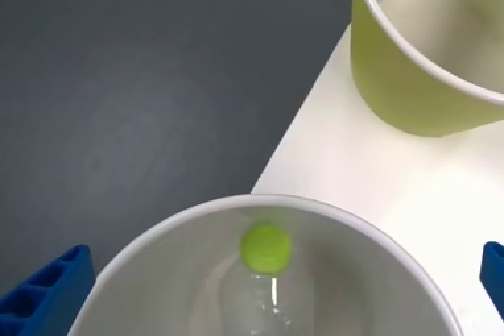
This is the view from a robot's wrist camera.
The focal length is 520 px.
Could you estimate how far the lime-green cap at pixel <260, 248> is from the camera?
Roughly 31.6 cm from the viewpoint.
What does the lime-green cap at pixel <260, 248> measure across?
Around 3.1 cm, I'd say.
